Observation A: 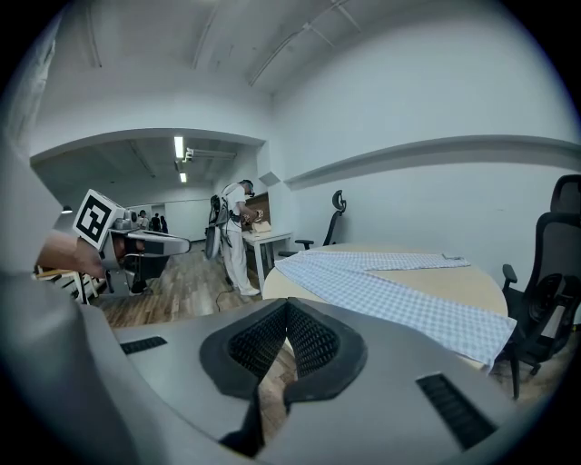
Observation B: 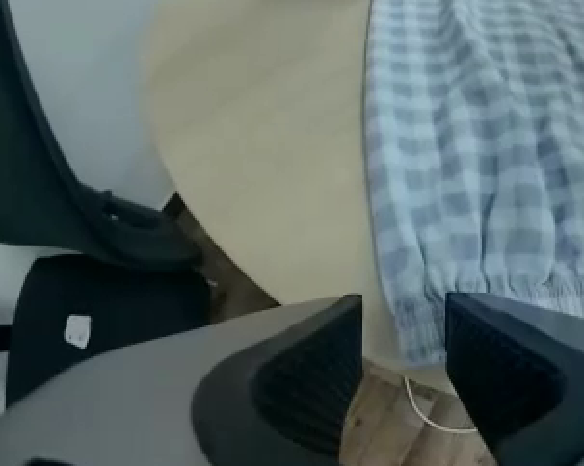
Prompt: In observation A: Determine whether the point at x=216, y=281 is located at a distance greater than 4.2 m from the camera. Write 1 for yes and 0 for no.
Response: 0

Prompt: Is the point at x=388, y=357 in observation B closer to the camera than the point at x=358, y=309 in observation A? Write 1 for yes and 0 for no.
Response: 1

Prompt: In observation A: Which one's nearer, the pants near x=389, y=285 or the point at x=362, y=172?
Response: the pants near x=389, y=285

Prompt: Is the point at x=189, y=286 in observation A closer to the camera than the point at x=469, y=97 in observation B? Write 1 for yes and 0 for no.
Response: 0

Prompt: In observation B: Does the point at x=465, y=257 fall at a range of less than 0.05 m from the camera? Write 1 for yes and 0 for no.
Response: 0

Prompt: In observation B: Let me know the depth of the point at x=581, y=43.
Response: 0.12 m

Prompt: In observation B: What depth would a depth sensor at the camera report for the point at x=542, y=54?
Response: 0.13 m

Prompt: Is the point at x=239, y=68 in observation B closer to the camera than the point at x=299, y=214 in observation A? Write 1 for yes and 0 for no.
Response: 1

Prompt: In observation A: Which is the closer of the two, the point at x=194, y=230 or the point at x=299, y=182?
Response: the point at x=299, y=182

